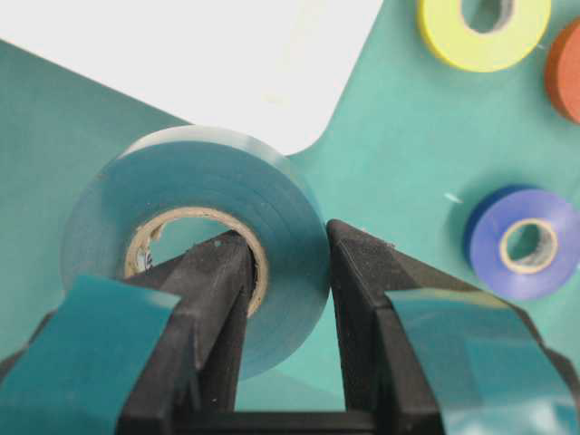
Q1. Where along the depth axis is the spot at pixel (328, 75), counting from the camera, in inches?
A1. 13.4 inches

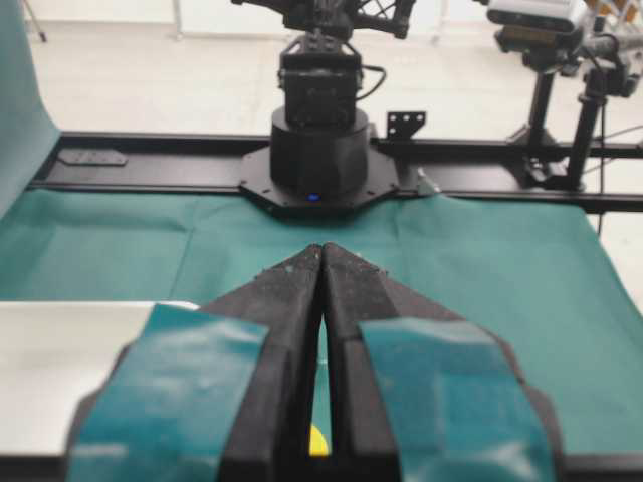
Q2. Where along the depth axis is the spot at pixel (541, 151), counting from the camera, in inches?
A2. 37.1 inches

